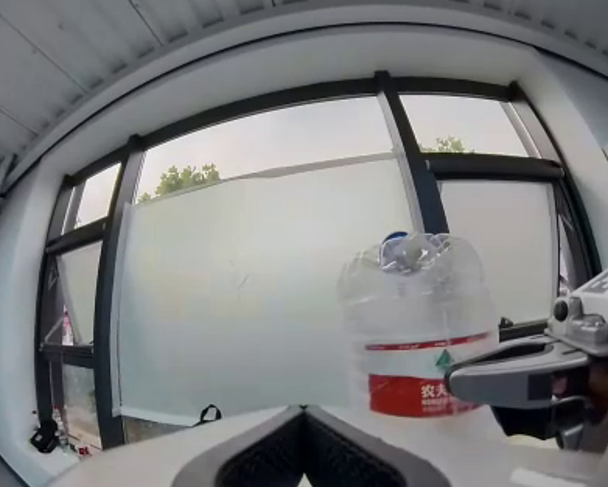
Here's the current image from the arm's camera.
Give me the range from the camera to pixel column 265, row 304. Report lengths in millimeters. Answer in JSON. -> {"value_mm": 992}
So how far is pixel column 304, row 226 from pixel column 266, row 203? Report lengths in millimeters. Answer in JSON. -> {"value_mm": 234}
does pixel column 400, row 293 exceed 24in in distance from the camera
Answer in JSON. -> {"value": false}
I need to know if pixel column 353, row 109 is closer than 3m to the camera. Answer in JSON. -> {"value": true}
